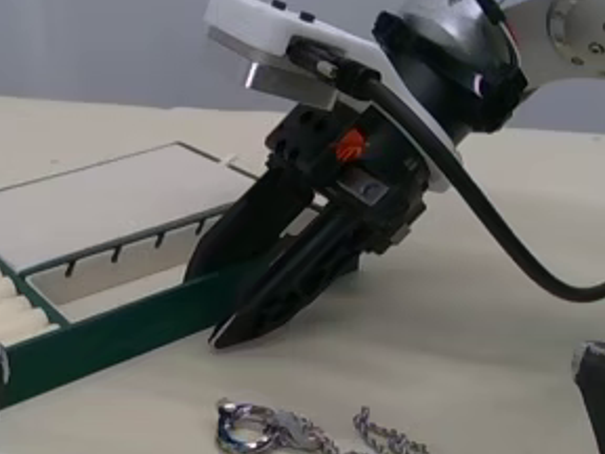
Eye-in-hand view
Operator: closer one? the spot at (59,186) / the spot at (517,15)
Robot: The spot at (517,15)
Operator: What's the camera depth reading for the spot at (3,251) in m?
Robot: 0.356 m
Operator: From where the camera sits, does the spot at (15,314) lie nearer than the spot at (213,169)?
Robot: Yes
Operator: Can you tell how far the spot at (477,423) is from the camera in m?
Robot: 0.287 m
